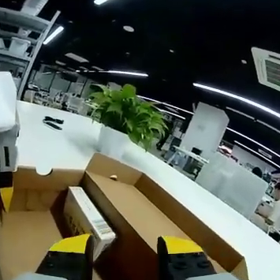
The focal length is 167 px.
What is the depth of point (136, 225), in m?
0.208
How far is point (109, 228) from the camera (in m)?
0.212
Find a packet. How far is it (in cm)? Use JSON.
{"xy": [91, 222], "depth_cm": 21.1}
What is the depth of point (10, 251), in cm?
16.5
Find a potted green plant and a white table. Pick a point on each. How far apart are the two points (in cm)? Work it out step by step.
Potted green plant: pixel (130, 116), depth ≈ 66.8 cm
White table: pixel (51, 140), depth ≈ 65.6 cm
Offset across the image ≈ 34.8 cm
Depth offset = 66.8 − 65.6 = 1.2 cm
Total distance = √(offset across the image² + depth offset²) = √(34.8² + 1.2²) = 34.8 cm
